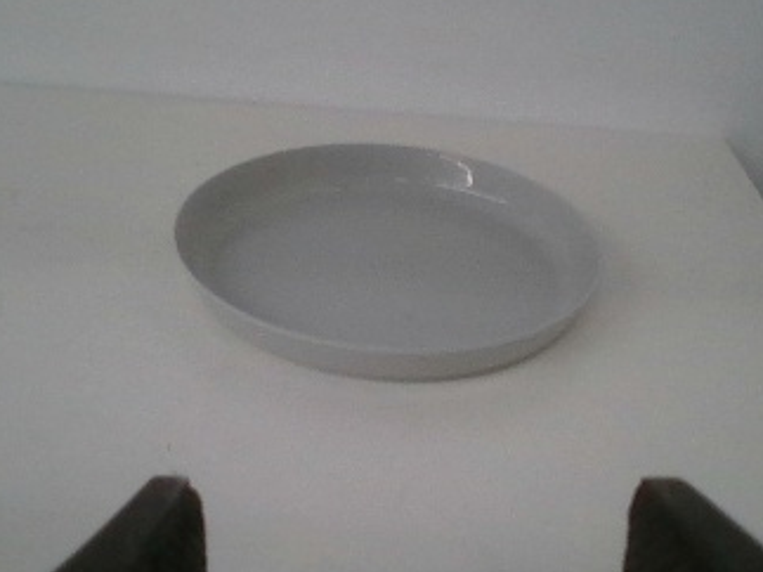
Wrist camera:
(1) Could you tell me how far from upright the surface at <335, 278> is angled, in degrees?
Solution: 89
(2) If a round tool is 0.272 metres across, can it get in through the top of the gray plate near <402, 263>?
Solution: No.
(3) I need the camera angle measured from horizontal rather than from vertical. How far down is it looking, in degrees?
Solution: 31
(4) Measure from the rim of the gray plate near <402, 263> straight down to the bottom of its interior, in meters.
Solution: 0.016
